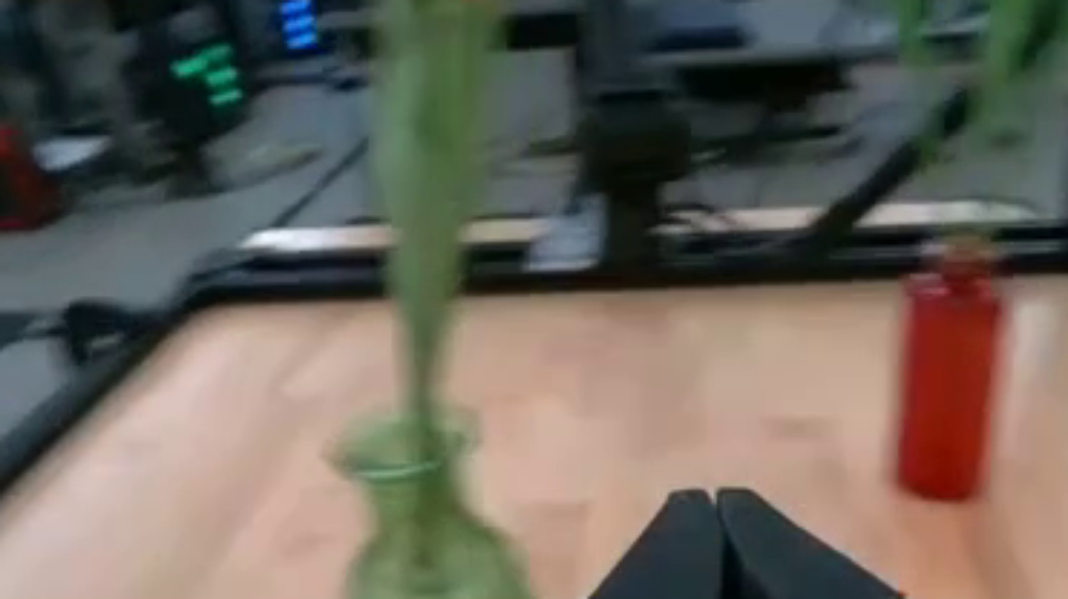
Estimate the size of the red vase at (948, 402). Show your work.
True size ≈ 12.9 cm
Endpoints: (944, 500), (956, 258)
Size in pixels = √((956 − 944)² + (500 − 258)²) = 242 px
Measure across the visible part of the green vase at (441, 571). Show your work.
True size ≈ 6.4 cm
Endpoints: (350, 577), (522, 567)
Size in pixels = √((522 − 350)² + (577 − 567)²) = 172 px
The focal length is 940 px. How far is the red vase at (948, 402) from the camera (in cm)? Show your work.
Distance from the camera = focal length × true size / size in pixels = 940 × 12.9 / 242 = 50.1 cm
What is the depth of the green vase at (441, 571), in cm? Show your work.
Distance from the camera = focal length × true size / size in pixels = 940 × 6.4 / 172 = 35.0 cm
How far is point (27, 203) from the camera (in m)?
3.62
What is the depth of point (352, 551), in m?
0.49
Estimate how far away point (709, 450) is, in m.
0.56
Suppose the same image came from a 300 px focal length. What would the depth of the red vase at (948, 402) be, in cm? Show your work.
Distance from the camera = focal length × true size / size in pixels = 300 × 12.9 / 242 = 16.0 cm
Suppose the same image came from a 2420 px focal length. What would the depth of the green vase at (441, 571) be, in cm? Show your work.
Distance from the camera = focal length × true size / size in pixels = 2420 × 6.4 / 172 = 90.0 cm
